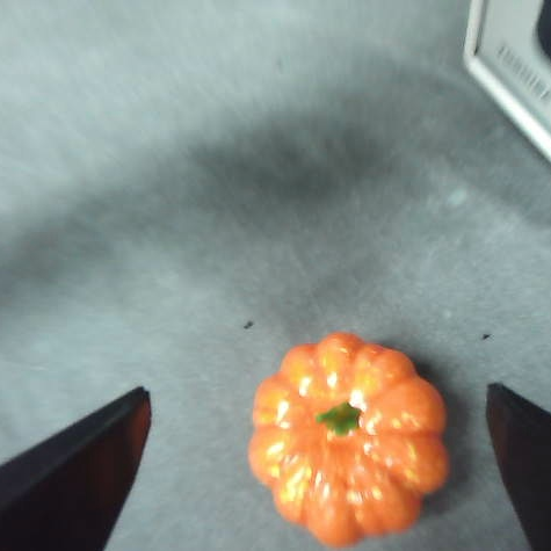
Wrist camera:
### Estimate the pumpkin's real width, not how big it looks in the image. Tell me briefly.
The pumpkin: about 7.7 cm.

